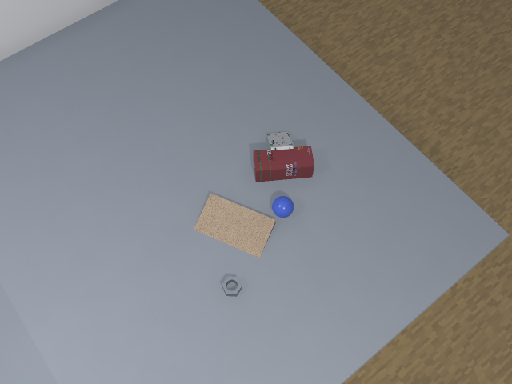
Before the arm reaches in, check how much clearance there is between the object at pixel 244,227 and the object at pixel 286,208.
0.8 cm
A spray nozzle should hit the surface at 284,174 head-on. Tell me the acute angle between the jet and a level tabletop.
0 degrees
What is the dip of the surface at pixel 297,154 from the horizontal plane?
0 degrees
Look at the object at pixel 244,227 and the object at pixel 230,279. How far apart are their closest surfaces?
5.5 cm
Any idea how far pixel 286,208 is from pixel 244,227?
8.9 cm
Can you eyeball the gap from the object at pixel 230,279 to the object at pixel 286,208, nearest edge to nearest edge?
14.2 cm
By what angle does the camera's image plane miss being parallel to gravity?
64 degrees
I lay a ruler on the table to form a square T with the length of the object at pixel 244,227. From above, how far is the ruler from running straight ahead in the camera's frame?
24 degrees
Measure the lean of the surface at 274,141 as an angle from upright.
53 degrees
